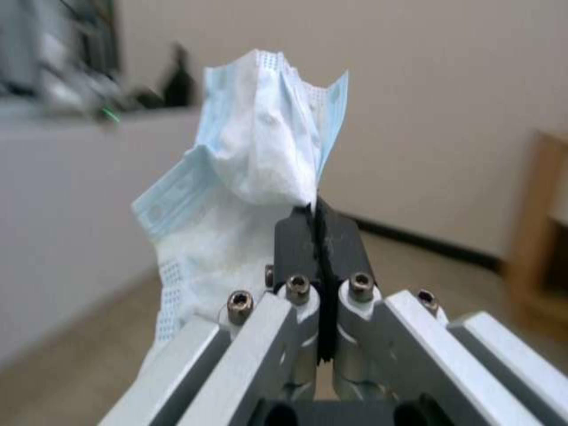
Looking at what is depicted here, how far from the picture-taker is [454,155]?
1164mm

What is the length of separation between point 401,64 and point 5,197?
51.31 inches

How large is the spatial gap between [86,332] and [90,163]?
350mm

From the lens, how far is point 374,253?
1.292 m

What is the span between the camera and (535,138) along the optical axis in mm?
1021

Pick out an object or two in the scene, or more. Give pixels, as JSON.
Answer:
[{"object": "white tissue", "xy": [254, 153]}]

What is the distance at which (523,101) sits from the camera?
3.336ft

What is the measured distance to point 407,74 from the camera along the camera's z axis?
3.896ft

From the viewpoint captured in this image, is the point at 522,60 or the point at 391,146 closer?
the point at 522,60

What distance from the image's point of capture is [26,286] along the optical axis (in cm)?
66.7

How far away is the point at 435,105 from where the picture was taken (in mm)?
1160

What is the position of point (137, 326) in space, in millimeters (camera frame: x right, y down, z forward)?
(-443, 258, 868)

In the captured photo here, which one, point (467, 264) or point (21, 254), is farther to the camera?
point (467, 264)

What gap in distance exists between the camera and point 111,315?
2.793ft

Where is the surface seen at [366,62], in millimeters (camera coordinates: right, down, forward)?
(362, -497, 1260)

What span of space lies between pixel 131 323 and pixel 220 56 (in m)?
1.222

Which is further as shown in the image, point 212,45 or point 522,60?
point 212,45

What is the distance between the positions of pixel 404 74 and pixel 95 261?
48.05 inches
